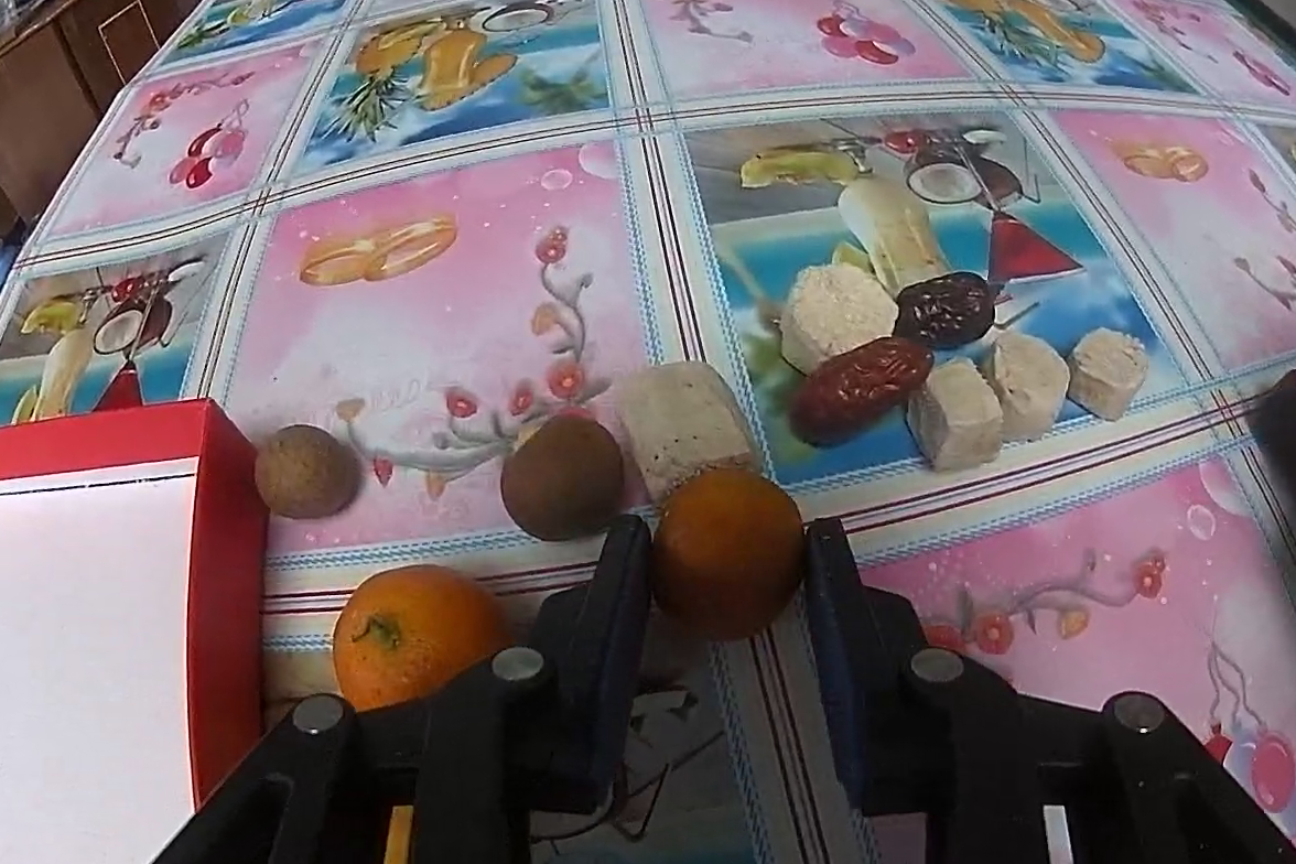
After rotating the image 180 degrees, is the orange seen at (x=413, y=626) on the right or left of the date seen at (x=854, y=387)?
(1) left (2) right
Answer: (2)
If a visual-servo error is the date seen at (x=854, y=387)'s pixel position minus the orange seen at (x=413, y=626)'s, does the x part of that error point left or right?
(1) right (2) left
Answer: (1)
